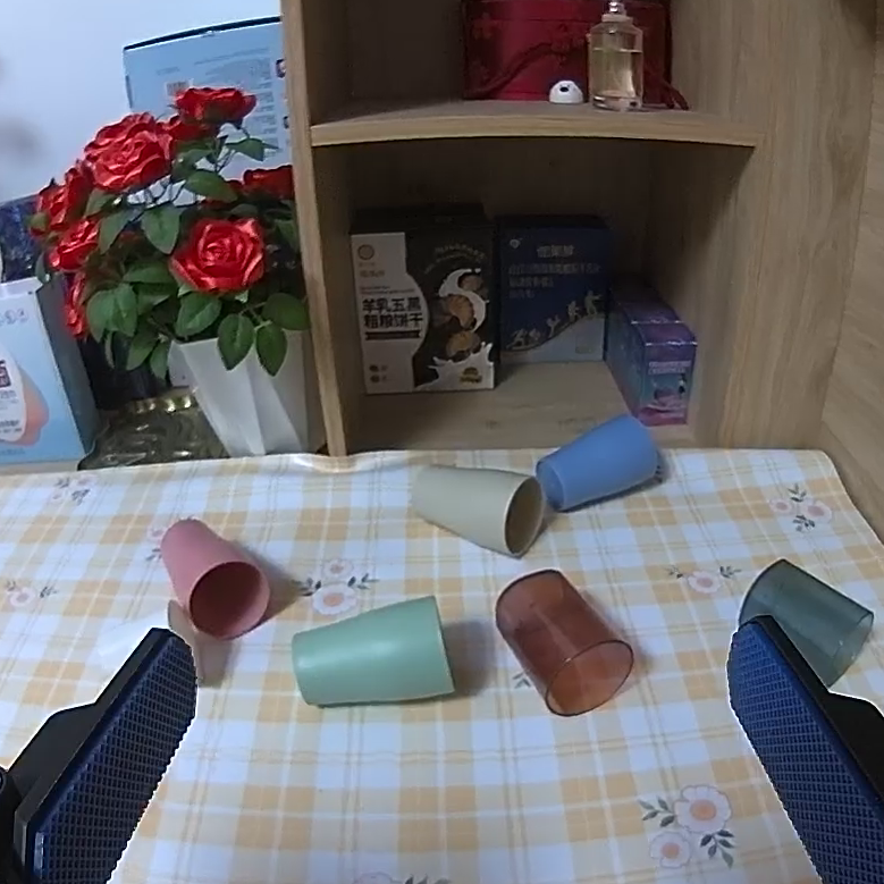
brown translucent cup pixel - (564, 642)
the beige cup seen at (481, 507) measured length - 126 mm
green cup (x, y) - (371, 651)
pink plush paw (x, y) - no pink plush paw visible
